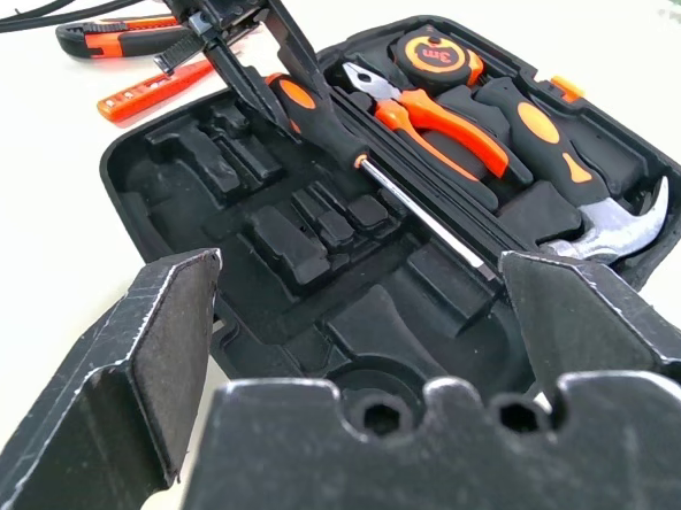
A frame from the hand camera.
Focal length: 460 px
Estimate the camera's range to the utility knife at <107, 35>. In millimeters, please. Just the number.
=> 334
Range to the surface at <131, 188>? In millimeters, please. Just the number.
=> 257
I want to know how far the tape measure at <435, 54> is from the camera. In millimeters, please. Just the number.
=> 331
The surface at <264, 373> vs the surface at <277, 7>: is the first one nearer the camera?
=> yes
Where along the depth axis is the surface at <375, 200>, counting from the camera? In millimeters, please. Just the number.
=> 257
